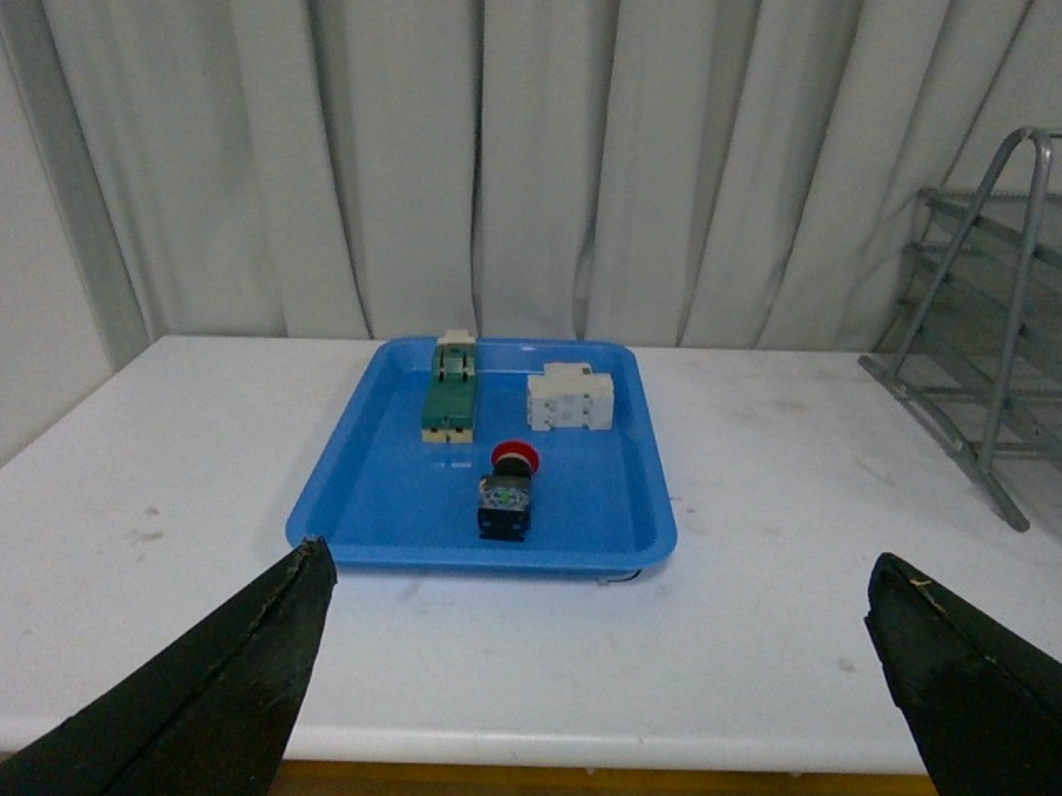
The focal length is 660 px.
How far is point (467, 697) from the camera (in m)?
0.367
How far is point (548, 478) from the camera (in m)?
0.539
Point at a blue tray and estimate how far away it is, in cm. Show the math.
Location: (392, 498)
Edge pixels: (325, 448), (659, 461)
Apparent span = sqrt((659 - 325)**2 + (461 - 448)**2) = 334 px
True span ~ 25.6 cm
Depth = focal length * true span / apparent span = 660 * 25.6 / 334 = 50.6 cm
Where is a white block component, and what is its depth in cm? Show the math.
Location: (569, 397)
Edge pixels: (528, 397), (613, 397)
Apparent span = 613 - 528 = 85 px
True span ~ 7.5 cm
Depth = focal length * true span / apparent span = 660 * 7.5 / 85 = 58.2 cm
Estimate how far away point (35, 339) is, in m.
0.585
